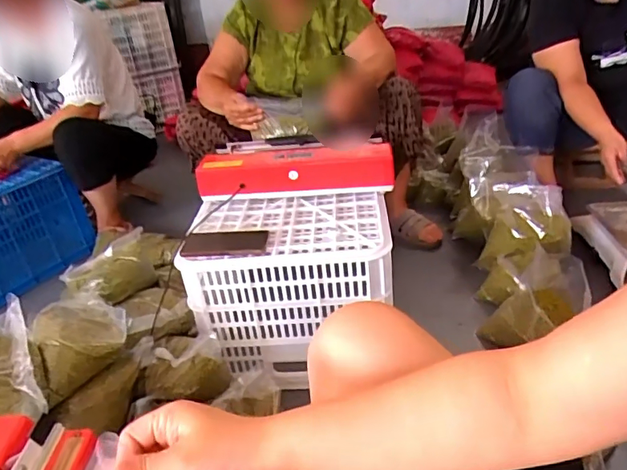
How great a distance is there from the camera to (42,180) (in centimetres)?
149.3

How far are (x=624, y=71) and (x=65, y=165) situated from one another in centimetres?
166.2

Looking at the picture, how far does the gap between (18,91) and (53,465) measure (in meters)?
1.585

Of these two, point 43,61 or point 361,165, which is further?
point 43,61

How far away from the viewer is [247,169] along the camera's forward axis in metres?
1.088

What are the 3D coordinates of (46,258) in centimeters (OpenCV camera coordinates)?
(-85.5, 7.6, 157.2)

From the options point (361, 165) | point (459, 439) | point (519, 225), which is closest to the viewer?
point (459, 439)

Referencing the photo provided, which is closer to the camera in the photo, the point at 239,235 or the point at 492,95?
the point at 239,235

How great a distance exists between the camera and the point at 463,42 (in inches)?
102.28

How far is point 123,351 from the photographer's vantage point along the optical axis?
0.851 meters

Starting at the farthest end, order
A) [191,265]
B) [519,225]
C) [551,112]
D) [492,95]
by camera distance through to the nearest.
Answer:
1. [492,95]
2. [551,112]
3. [519,225]
4. [191,265]

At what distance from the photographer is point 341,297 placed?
3.058ft

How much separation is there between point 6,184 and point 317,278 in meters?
1.108

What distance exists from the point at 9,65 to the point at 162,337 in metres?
1.309

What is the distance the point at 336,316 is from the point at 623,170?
38.42 inches

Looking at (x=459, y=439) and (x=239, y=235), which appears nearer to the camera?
(x=459, y=439)

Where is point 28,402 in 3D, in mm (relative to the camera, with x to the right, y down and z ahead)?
(-412, 242, 709)

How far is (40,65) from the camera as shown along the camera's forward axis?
1632 mm

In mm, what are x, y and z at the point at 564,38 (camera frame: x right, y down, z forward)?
(669, -526, 1310)

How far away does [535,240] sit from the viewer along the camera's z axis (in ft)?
3.894

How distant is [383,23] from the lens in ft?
8.609

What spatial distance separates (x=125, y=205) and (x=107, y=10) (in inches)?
44.39

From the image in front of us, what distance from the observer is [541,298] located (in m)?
1.081
